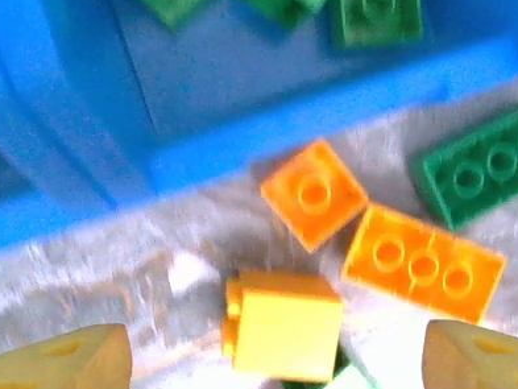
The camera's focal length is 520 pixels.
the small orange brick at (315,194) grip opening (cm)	3.2
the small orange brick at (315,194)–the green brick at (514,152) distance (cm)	8.5
